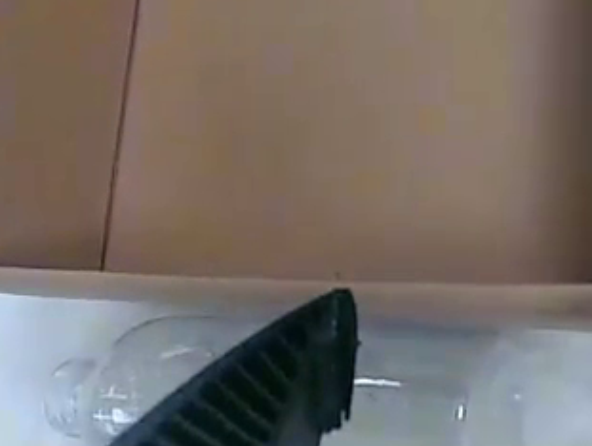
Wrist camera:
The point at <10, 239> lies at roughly 22.2 centimeters from the camera.
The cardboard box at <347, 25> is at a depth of 22.2 centimeters.
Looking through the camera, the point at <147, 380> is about 23.1 centimeters away.
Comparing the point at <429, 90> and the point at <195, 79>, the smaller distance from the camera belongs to the point at <429, 90>.
